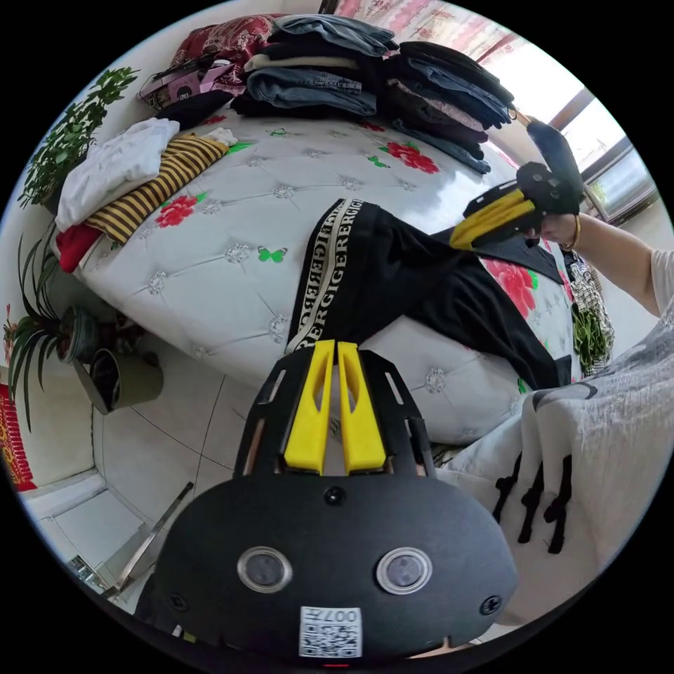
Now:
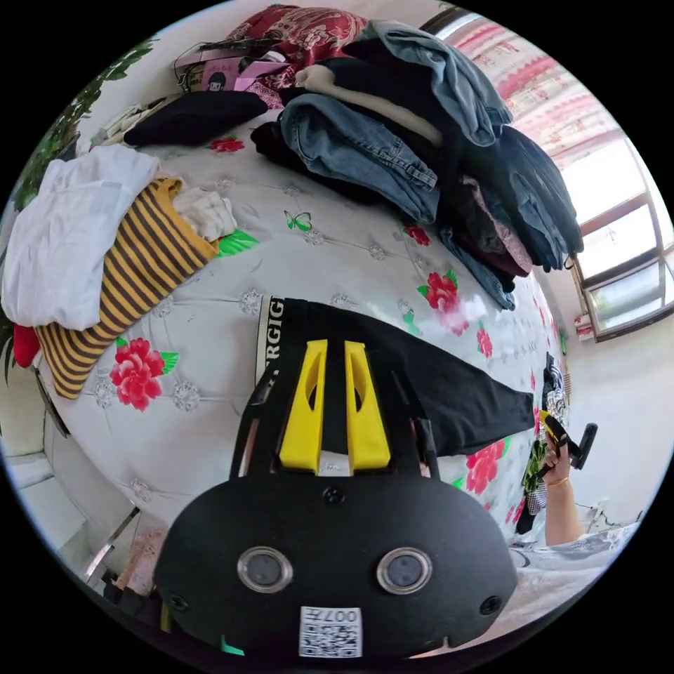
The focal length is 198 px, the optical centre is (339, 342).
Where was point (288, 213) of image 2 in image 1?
[268, 130]
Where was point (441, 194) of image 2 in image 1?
[377, 97]
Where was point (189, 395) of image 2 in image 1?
[214, 205]
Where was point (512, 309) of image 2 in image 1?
[488, 170]
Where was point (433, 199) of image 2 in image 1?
[369, 99]
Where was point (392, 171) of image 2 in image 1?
[329, 90]
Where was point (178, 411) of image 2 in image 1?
[205, 215]
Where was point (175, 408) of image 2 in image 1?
[203, 214]
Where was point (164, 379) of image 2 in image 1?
[197, 205]
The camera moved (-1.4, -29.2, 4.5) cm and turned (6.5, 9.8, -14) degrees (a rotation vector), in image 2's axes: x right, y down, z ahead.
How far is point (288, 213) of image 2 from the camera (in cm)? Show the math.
Match in image 1: (268, 130)
Lens distortion: too large to triangulate
Estimated depth ~ 27.4 cm
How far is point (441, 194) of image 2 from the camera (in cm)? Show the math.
Match in image 1: (377, 97)
Lens distortion: too large to triangulate
Estimated depth ~ 34.8 cm
